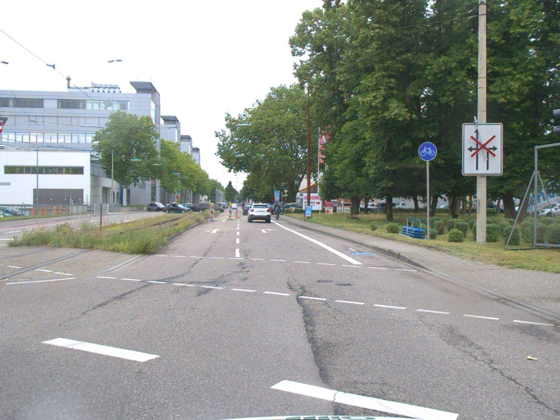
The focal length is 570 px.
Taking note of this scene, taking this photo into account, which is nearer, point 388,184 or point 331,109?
point 388,184

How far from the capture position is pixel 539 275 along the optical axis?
1123 cm

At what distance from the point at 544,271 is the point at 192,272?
7.43m

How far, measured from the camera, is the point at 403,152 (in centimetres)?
3802

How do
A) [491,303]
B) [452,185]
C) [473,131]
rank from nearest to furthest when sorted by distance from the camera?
[491,303], [473,131], [452,185]

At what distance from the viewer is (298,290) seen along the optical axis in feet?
31.6

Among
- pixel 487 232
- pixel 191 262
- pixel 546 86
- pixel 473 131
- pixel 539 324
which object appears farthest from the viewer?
pixel 546 86

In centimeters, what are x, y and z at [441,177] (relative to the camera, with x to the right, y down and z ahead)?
(1121, -215, 3893)

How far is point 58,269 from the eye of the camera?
12.5 m

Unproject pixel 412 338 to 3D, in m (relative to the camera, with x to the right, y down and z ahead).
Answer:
(1.51, 1.39, 6.38)

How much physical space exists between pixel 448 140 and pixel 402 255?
2765cm

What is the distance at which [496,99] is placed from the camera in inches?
1386

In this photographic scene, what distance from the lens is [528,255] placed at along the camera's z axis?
13680 millimetres

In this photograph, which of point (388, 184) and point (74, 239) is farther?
point (388, 184)

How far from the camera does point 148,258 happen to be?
15.2m

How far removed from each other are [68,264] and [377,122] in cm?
2807

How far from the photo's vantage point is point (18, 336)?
631cm

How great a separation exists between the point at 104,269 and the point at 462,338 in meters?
8.62

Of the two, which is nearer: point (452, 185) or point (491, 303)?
point (491, 303)

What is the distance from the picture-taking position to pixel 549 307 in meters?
8.36

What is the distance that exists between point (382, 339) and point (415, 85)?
32.0 metres

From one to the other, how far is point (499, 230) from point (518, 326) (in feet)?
51.6

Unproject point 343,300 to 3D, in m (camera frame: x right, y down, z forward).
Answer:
(0.98, 1.33, 8.76)
